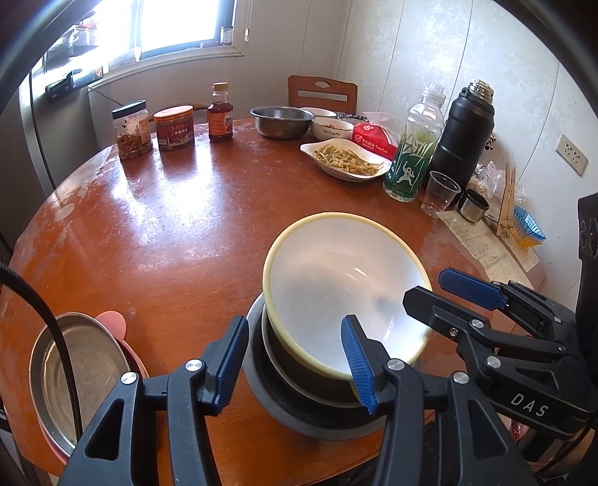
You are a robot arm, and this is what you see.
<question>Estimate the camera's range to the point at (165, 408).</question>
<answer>2.4 inches</answer>
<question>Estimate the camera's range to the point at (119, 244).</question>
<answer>9.9 inches</answer>
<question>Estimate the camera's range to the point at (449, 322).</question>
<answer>3.7 inches</answer>
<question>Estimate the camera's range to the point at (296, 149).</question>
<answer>19.3 inches</answer>
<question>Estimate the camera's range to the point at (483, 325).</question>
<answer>3.1 inches</answer>
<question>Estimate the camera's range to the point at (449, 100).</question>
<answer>23.0 inches</answer>
